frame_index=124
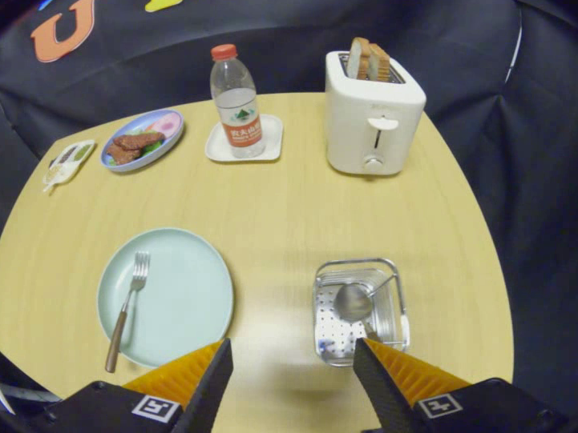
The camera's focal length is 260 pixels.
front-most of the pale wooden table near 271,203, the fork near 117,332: The fork
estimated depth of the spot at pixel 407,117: 27.4 cm
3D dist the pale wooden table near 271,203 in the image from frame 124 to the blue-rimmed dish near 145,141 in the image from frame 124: 32.2 cm
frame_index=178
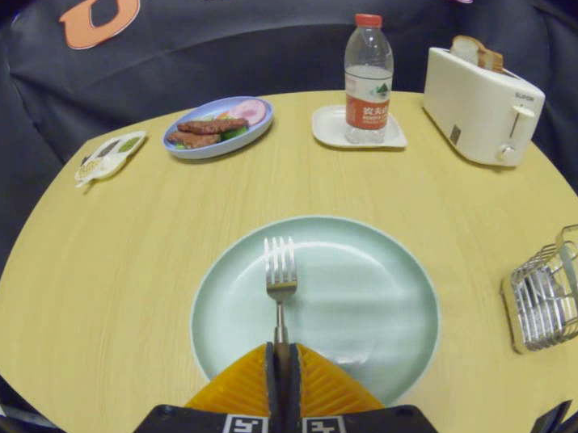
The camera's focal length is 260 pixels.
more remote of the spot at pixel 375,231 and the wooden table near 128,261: The wooden table near 128,261
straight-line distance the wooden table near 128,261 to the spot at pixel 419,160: 42.8 cm
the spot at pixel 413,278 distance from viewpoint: 20.7 cm
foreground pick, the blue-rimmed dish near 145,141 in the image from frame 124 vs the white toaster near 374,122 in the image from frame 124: The white toaster
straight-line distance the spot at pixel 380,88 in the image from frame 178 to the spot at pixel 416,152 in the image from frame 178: 13.2 cm
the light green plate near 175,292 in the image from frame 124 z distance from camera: 30.2 cm
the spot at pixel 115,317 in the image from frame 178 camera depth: 22.6 cm
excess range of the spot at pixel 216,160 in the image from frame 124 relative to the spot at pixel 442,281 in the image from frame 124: 14.2 cm
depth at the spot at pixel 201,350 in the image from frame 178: 18.1 cm
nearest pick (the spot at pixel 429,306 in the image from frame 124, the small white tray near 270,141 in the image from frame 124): The spot at pixel 429,306 in the image from frame 124
